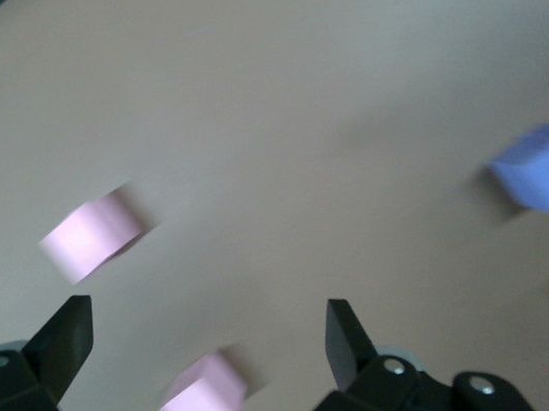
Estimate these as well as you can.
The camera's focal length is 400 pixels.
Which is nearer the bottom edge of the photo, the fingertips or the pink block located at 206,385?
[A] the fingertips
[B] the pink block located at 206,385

[B] the pink block located at 206,385

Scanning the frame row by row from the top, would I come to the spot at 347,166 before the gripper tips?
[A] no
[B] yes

[B] yes

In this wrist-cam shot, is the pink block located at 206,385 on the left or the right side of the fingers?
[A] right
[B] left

[B] left

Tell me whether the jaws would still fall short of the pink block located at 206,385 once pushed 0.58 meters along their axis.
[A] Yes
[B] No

[B] No

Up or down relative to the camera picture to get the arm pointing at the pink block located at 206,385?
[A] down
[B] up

[A] down

